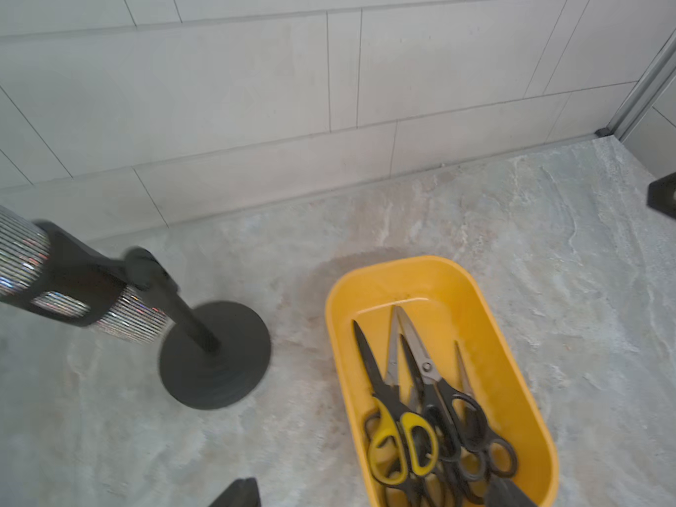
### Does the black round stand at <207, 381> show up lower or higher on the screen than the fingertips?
The black round stand at <207, 381> is higher in the photo.

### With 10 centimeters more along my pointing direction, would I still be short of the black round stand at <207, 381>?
Yes.

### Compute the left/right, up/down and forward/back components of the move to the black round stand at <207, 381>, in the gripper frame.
You'd move 0.165 meters to the left, 0.126 meters down and 0.188 meters forward.

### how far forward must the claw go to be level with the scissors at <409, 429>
Approximately 0.165 meters.

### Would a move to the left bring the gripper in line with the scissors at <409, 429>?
No.

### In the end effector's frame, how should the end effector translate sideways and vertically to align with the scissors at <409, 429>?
To center the scissors at <409, 429> on the tool axis, the gripper moves 0.028 meters to the right and 0.160 meters down.

